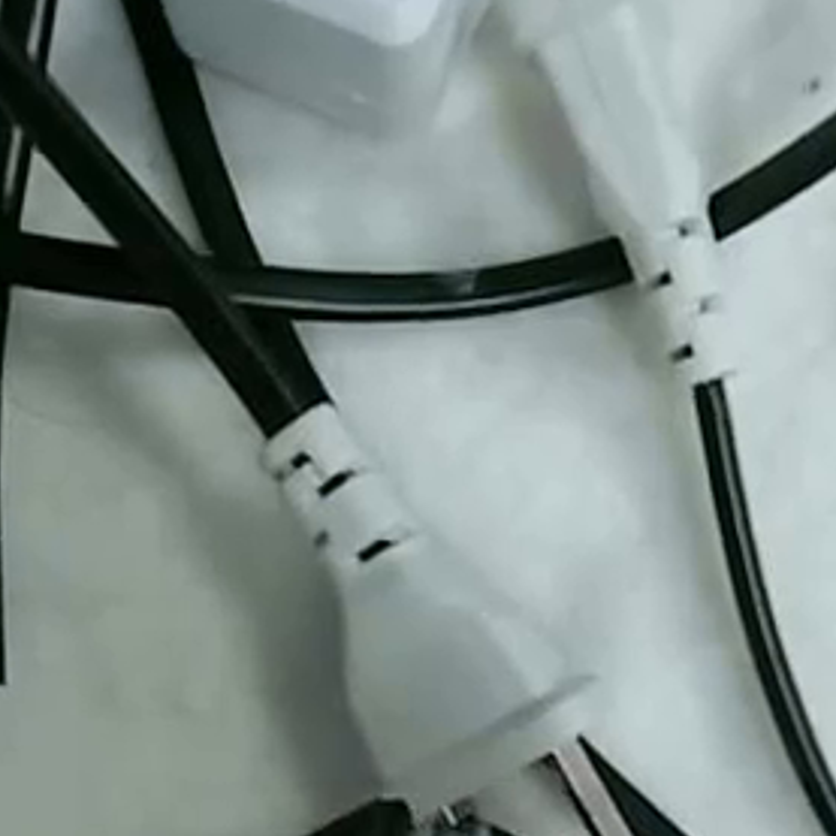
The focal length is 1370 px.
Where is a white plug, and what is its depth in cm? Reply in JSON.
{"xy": [342, 16], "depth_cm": 12.9}
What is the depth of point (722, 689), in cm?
13.7
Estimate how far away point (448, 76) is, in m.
0.14
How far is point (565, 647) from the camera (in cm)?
13.8
